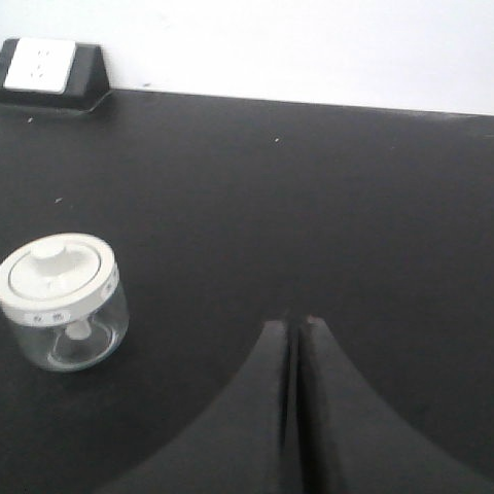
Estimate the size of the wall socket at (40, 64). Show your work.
Physical size ≈ 9.0 cm
Opposite edges: (10, 62), (70, 67)
Size in the image = sqrt((70 - 10)^2 + (67 - 62)^2) = 60 px
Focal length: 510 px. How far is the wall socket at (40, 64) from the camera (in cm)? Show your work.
Distance = focal length * physical size / size in the image = 510 * 9.0 / 60 = 76.5 cm
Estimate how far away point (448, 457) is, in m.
0.067
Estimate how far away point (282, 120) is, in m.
0.741
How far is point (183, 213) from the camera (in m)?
0.557
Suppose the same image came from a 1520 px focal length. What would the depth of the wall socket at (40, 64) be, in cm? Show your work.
Distance = focal length * physical size / size in the image = 1520 * 9.0 / 60 = 228.0 cm
